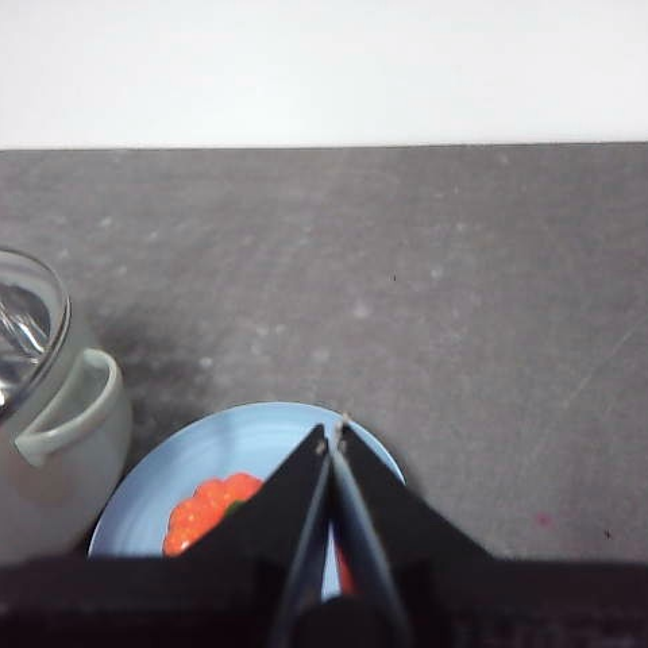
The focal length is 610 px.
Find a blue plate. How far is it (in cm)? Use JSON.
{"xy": [247, 438], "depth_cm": 44.3}
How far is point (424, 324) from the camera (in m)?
0.525
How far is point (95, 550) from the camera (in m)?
0.374
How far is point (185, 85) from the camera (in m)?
0.805
